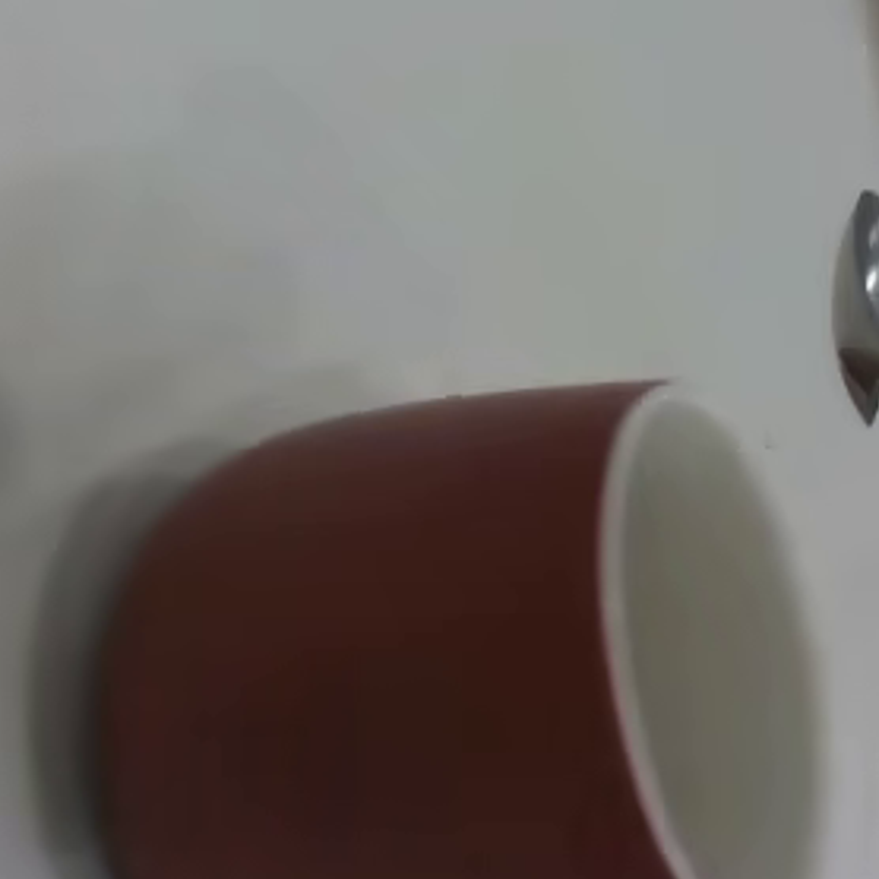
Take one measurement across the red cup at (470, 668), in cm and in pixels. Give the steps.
True span ≈ 11.1 cm
Opposite edges: (102, 668), (811, 668)
Span in pixels = 811 - 102 = 709 px
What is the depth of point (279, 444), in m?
0.298
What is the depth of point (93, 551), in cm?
29.9
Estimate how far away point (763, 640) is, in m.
0.308
